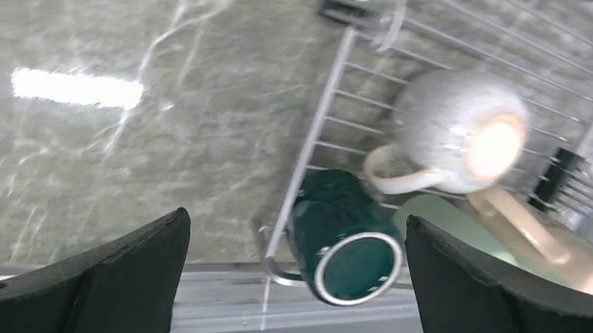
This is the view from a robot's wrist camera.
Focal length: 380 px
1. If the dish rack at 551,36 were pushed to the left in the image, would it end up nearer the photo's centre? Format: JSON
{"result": "yes"}
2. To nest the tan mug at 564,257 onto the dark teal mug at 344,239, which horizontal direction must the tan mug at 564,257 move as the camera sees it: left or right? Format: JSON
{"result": "left"}
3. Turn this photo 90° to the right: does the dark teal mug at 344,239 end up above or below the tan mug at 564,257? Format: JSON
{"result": "above"}
